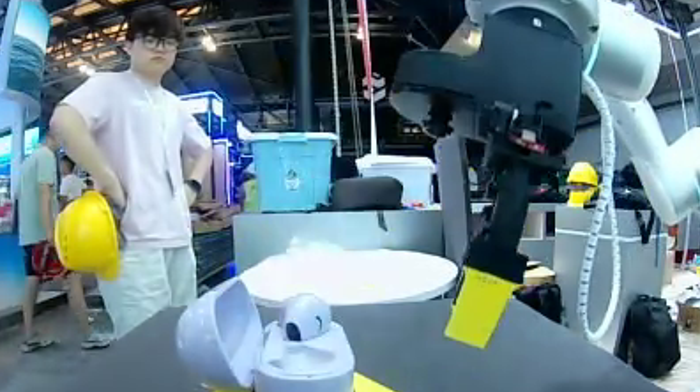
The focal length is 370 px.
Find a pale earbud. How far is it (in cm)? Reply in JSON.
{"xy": [308, 316], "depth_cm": 10.1}
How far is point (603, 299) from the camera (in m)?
1.45
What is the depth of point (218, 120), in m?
5.13
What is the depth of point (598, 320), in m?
1.49
